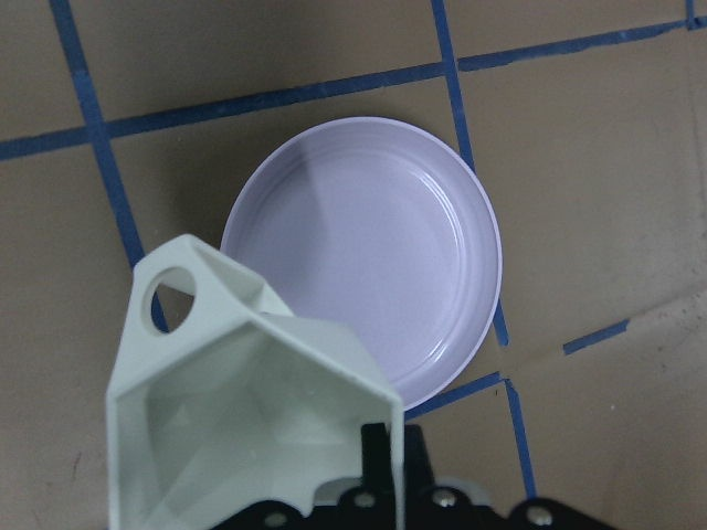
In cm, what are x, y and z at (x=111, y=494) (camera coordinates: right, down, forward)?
(-7.3, 6.8, 15.0)

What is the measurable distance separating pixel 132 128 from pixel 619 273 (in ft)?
1.29

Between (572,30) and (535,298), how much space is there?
0.698 ft

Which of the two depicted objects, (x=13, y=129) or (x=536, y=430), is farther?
(x=536, y=430)

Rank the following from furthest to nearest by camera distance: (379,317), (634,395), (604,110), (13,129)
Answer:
(634,395)
(604,110)
(379,317)
(13,129)

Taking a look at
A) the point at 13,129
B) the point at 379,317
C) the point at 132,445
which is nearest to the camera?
the point at 132,445

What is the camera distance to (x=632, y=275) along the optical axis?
0.45 metres

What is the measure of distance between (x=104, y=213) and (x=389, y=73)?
0.20 m

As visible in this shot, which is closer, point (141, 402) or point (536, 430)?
point (141, 402)

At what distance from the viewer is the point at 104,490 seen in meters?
0.32

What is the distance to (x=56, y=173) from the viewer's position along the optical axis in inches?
11.44

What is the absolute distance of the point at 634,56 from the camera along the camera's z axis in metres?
0.42

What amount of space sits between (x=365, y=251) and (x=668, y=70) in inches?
12.45

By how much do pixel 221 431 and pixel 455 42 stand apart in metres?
0.30

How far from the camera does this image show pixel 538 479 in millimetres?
432

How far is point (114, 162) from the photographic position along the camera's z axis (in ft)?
0.98

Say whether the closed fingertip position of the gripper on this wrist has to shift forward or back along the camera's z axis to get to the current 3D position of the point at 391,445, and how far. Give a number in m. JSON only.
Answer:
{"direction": "back", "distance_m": 0.018}

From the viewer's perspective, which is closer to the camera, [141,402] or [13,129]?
[141,402]

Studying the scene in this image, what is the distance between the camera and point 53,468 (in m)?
0.31

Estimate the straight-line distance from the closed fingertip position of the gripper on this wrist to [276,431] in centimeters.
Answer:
6.4

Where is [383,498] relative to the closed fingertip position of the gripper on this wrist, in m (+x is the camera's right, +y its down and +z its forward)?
(-0.006, -0.006, -0.047)

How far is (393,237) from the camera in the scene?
1.180 ft

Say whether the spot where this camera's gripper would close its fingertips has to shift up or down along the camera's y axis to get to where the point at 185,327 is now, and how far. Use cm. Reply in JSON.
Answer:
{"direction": "up", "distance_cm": 3.8}

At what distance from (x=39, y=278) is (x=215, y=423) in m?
0.17

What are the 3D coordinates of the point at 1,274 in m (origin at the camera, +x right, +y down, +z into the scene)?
(-0.201, 0.006, 0.286)

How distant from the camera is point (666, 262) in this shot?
0.46m

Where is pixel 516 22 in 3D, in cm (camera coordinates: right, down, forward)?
(11.8, -18.0, 38.0)
